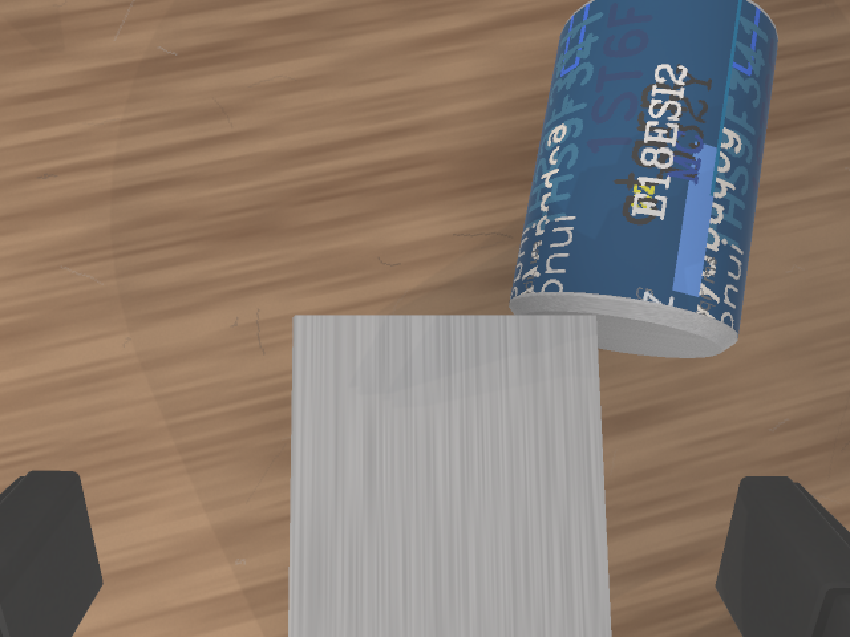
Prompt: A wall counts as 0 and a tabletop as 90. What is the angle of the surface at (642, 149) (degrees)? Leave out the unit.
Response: 69

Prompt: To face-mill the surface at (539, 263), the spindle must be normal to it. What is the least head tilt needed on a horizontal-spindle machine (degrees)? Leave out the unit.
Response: 25

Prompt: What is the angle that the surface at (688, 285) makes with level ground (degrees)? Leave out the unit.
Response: 9

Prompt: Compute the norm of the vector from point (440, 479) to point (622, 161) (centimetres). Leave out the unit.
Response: 10.9

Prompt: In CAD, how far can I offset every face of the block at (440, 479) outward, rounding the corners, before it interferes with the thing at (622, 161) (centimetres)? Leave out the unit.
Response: 0.7

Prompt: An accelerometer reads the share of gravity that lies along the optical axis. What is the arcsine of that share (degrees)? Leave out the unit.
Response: 81

